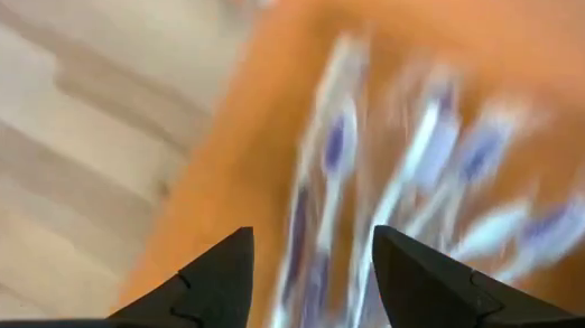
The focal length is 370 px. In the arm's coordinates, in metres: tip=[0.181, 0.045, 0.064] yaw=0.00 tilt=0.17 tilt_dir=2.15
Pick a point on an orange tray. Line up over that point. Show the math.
Orange tray: at (457, 52)
Spot straight below the gripper: (323, 188)
Error right in the image ≈ 0.059 m
Error up in the image ≈ 0.065 m
Image right, in the arm's axes = (cos(yaw), sin(yaw)) = (cos(0.00), sin(0.00)) = (1.000, 0.000)
Image up, in the arm's axes = (-sin(yaw), cos(yaw)) = (0.000, 1.000)
Move = error right · image right + error up · image up = 0.059 · (1.000, 0.000) + 0.065 · (0.000, 1.000) = (0.059, 0.065) m
Target = tip + move = (0.181, 0.045) + (0.059, 0.065) = (0.240, 0.110) m
Length of the move = √(0.059² + 0.065²) = 0.088 m
Lined up before moving (within 0.02 m)? 0.088 ≥ 0.02, so no
